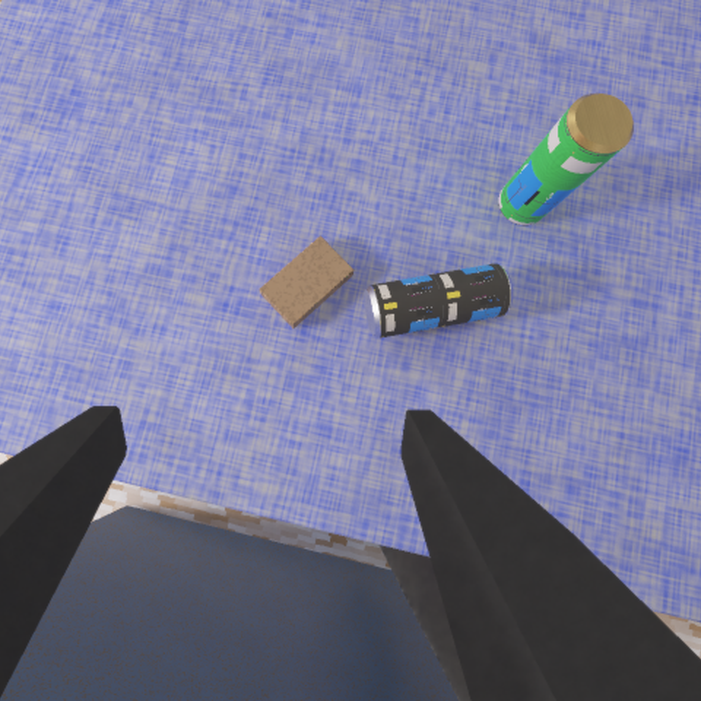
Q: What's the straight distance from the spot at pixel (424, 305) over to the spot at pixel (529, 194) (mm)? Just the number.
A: 153
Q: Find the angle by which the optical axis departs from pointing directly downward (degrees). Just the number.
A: 10
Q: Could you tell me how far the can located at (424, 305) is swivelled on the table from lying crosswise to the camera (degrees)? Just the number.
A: 11
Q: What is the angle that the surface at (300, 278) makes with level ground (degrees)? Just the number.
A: 0
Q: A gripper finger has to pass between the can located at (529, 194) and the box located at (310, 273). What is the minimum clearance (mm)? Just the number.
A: 177
